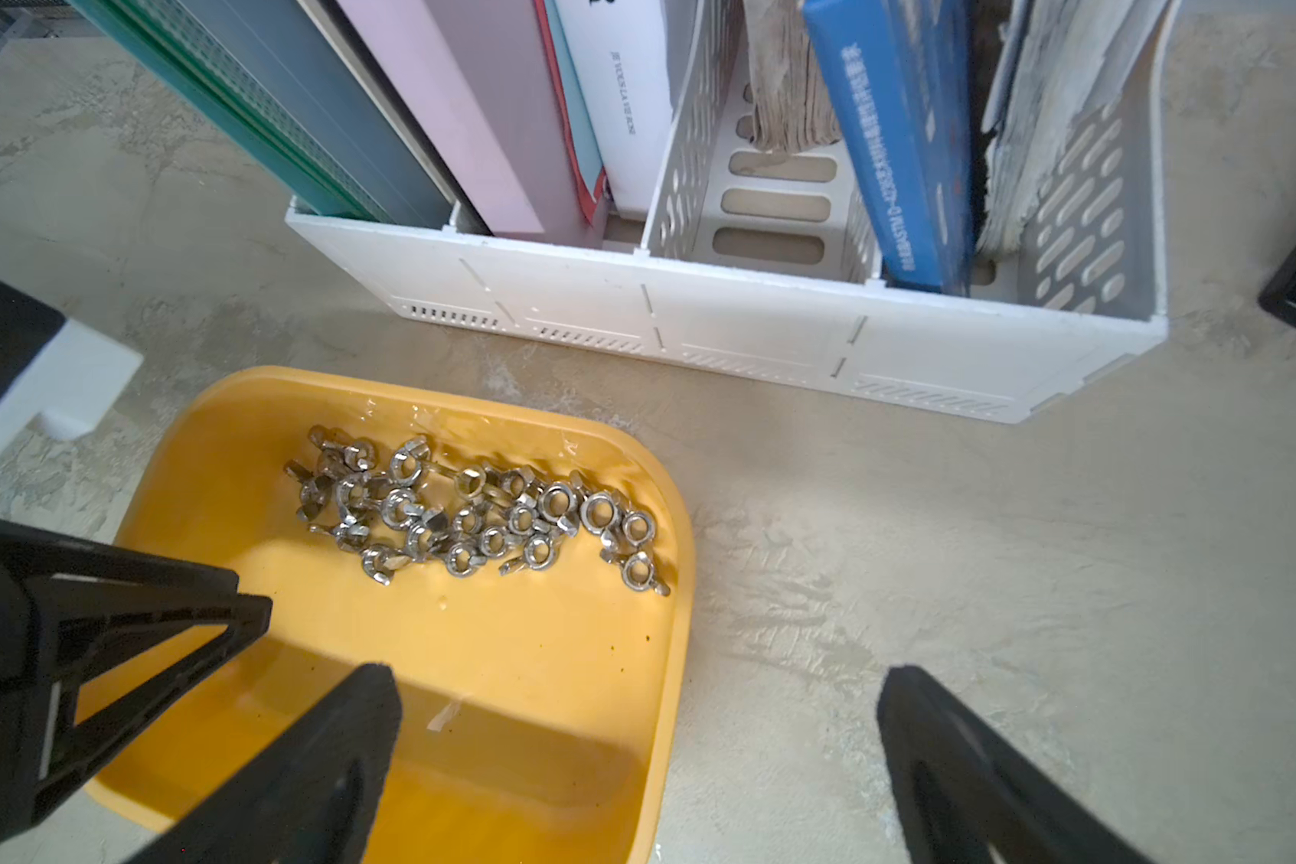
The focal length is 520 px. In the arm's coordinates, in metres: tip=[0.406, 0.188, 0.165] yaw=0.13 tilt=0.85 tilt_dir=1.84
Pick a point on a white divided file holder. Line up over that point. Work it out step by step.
White divided file holder: at (811, 325)
Going straight down, the gripper lands at: (678, 665)
Gap right in the picture: about 0.054 m
Gap up in the picture: about 0.111 m
Picture right, in the arm's axes = (cos(yaw), sin(yaw)) = (cos(0.13), sin(0.13)) = (0.992, 0.130)
Picture up, in the arm's axes = (-sin(yaw), cos(yaw)) = (-0.130, 0.992)
Move = gap right * picture right + gap up * picture up = 0.054 * (0.992, 0.130) + 0.111 * (-0.130, 0.992) = (0.039, 0.117) m
New position = tip + move = (0.406, 0.188) + (0.039, 0.117) = (0.445, 0.305) m
Distance to move = sqrt(0.039^2 + 0.117^2) = 0.123 m
Lined up already (within 0.02 m)? 0.123 >= 0.02, so no
